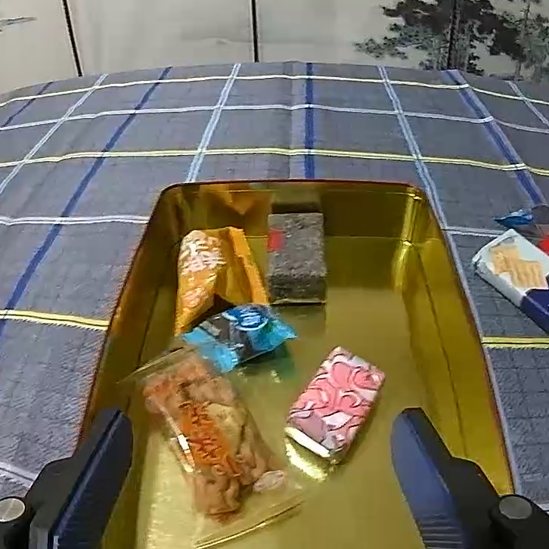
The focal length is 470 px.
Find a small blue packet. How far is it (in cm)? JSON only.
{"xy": [229, 339], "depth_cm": 24.2}
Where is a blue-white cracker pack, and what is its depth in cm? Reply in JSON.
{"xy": [536, 283], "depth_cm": 27.1}
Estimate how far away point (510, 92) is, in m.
0.555
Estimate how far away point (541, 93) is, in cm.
56.6
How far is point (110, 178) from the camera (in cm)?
40.8
